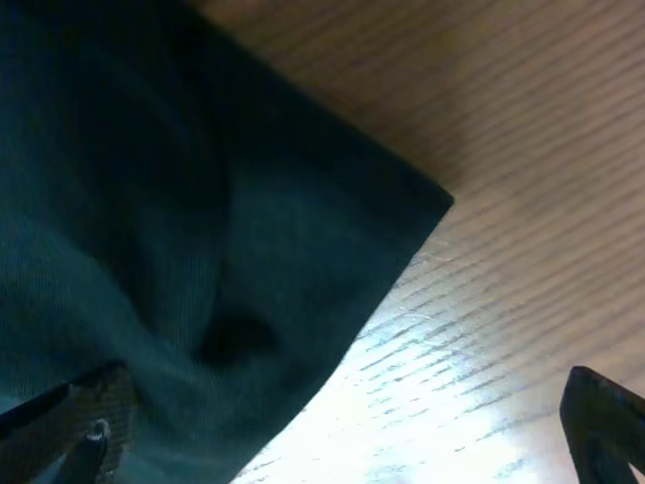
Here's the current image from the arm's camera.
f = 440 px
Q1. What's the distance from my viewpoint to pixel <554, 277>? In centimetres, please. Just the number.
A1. 14

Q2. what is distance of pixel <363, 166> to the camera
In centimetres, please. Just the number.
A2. 12

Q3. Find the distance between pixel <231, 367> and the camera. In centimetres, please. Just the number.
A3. 14

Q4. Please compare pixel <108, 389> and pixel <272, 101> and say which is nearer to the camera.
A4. pixel <108, 389>

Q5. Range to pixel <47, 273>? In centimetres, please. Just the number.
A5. 13

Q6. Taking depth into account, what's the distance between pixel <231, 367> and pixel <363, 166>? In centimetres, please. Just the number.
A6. 8

